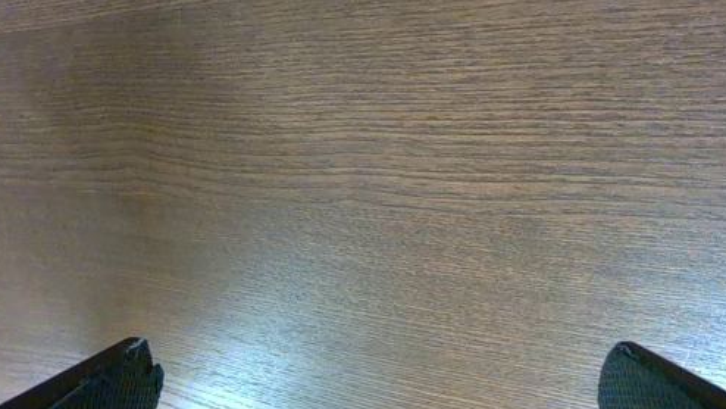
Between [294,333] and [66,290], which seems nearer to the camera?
[294,333]

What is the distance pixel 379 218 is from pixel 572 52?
4.52 inches

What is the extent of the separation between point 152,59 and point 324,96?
4.50 inches

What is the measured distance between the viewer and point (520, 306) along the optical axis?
0.723 ft

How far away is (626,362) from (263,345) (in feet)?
0.781

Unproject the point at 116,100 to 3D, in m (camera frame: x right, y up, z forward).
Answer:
(-0.152, 0.064, 0.296)

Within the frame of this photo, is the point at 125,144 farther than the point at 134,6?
Yes

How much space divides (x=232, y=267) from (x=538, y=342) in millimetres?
174

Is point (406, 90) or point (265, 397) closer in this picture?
point (406, 90)

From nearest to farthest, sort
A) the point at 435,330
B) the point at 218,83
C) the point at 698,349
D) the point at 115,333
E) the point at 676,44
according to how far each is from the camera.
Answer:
the point at 676,44 → the point at 698,349 → the point at 435,330 → the point at 218,83 → the point at 115,333

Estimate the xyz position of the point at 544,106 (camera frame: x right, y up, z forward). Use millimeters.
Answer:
(76, 41, 197)

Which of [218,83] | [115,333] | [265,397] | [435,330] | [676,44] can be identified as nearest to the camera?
[676,44]

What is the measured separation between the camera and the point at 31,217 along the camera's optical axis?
14.06 inches

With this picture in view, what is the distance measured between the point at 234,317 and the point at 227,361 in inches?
1.30

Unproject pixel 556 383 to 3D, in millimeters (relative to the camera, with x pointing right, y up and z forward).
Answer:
(91, -83, 222)

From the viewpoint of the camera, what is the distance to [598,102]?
188 millimetres

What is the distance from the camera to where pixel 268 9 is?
239 mm

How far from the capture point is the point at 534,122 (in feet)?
0.656

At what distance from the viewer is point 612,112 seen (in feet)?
0.613

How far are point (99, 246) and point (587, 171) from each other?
0.311m

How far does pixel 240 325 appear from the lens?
0.969 ft

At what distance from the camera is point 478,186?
216 mm

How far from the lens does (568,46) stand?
0.188m
